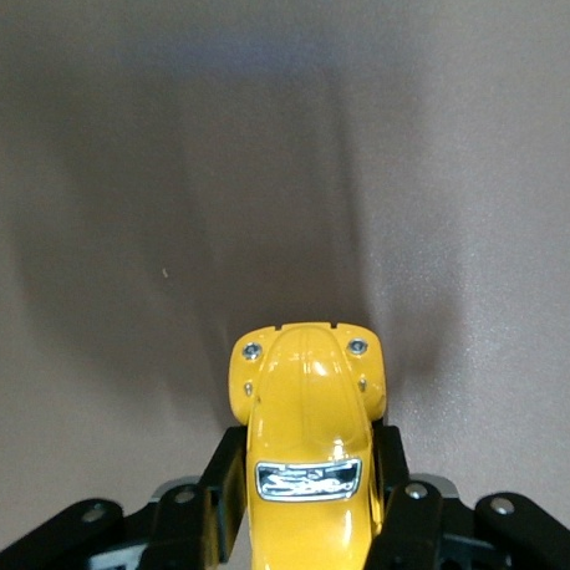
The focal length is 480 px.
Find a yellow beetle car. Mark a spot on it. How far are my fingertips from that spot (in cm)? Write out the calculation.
Where the fingertips would meet: at (313, 448), depth: about 16.4 cm
Yellow beetle car: at (308, 383), depth: about 12.9 cm
Forward = object depth - fingertip depth = 12.9 - 16.4 = -3.5 cm
Right of the fingertips: about 0.1 cm
Down from the fingertips: about -3.0 cm
Straight-line distance = sqrt(forward^2 + right^2 + down^2) = sqrt((-3.5)^2 + 0.1^2 + (-3.0)^2) = 4.6 cm
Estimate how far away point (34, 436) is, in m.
0.162
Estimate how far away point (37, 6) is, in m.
0.135
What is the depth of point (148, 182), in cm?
14.5
